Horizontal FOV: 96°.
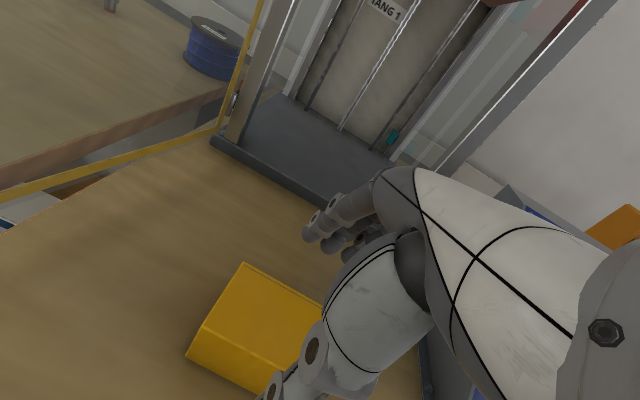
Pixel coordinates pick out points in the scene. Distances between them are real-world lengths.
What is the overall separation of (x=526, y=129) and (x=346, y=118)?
428 mm

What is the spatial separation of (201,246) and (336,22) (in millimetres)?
488

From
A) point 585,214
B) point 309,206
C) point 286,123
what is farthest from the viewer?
point 585,214

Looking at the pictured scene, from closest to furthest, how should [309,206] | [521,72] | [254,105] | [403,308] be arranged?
[403,308], [521,72], [254,105], [309,206]

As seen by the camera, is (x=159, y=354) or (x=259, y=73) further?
(x=259, y=73)

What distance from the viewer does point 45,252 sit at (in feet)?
0.67

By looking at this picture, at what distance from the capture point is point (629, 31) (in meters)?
0.55

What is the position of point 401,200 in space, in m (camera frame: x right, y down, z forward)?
(0.029, 0.000, 0.103)

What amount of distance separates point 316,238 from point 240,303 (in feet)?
0.22

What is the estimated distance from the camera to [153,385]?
0.590 ft

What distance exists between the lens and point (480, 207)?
76 mm

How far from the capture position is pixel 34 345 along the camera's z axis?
0.548ft

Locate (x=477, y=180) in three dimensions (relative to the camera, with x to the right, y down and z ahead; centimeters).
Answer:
(40.1, -5.0, 73.9)

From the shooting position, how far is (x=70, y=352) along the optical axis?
0.17 meters

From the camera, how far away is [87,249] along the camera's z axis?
219 millimetres

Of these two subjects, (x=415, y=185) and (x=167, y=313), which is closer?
(x=415, y=185)

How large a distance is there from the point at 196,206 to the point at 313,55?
1.342ft

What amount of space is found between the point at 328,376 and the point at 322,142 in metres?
0.47

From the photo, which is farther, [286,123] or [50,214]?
[286,123]

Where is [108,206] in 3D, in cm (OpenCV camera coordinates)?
(-18.4, 0.6, 25.3)

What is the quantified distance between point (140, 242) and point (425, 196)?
0.24 metres

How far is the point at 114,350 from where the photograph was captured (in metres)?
0.18

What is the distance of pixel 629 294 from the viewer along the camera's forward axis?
42 mm
